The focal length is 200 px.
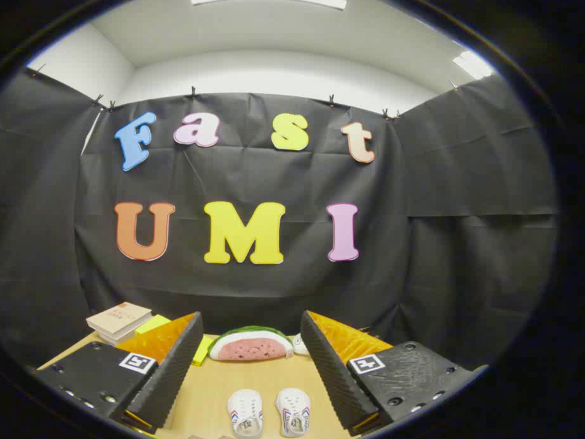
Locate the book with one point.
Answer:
(120, 319)

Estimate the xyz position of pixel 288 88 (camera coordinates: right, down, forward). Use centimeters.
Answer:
(1.6, -94.3, 103.1)

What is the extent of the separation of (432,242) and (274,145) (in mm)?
962

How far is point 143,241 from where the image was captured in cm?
74.3

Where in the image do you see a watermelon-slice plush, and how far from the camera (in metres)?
[251,345], 0.538 metres

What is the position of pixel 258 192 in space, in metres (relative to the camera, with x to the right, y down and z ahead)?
(-0.148, -0.136, 0.884)

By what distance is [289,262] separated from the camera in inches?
34.34

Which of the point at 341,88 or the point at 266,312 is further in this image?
the point at 341,88

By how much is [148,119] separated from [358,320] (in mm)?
1719

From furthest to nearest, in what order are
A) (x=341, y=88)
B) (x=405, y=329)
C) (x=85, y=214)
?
1. (x=341, y=88)
2. (x=405, y=329)
3. (x=85, y=214)

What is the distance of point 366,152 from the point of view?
40.35 inches

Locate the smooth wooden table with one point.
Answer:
(253, 382)

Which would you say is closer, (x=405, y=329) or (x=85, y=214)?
(x=85, y=214)

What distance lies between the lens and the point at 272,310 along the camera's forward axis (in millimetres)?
829

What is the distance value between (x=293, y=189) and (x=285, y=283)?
0.480m

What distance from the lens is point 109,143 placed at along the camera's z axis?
0.729 meters

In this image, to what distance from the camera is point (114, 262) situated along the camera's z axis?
0.679m

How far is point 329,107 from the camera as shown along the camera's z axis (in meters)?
1.049

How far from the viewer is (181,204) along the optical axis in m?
0.807

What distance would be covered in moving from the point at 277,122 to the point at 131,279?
1165 mm
